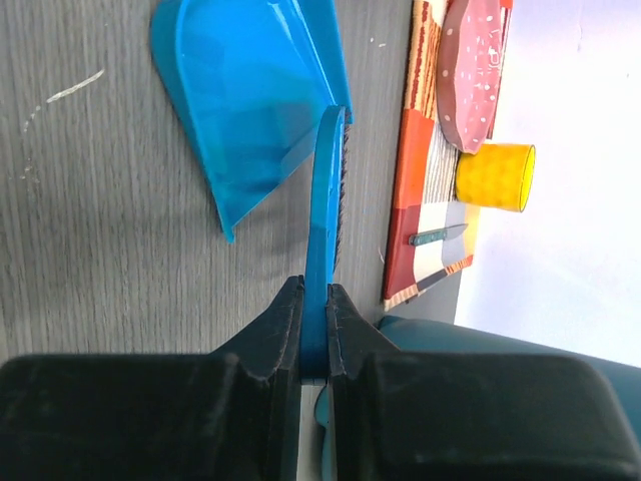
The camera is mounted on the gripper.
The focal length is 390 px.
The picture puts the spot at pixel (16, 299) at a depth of 13.7 cm.
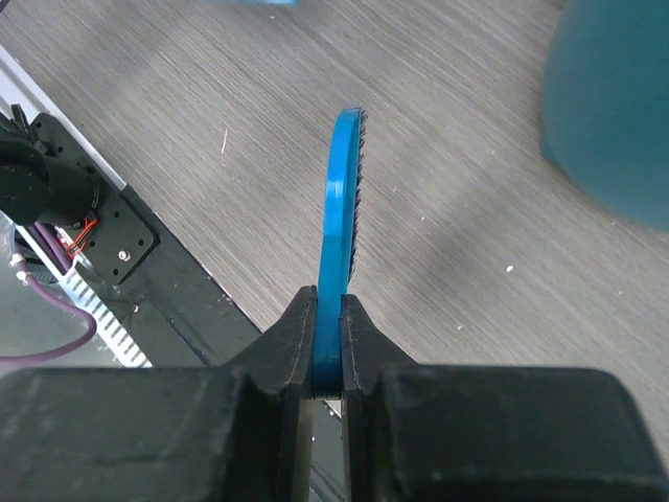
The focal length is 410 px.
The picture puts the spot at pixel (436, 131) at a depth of 34.6 cm.
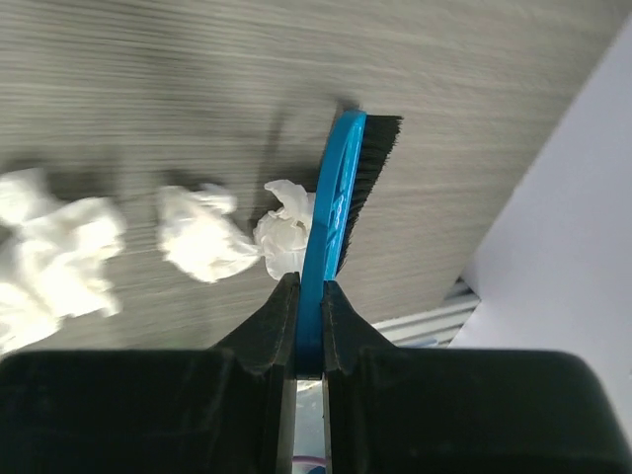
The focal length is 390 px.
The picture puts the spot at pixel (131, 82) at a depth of 14.8 cm.
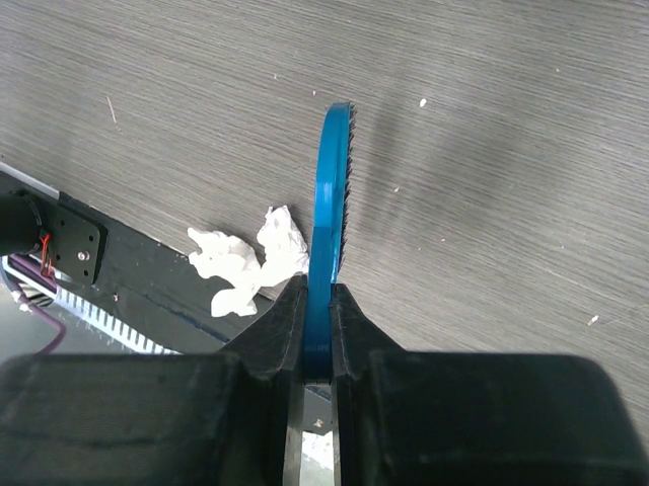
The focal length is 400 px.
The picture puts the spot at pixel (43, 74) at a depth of 38.1 cm.
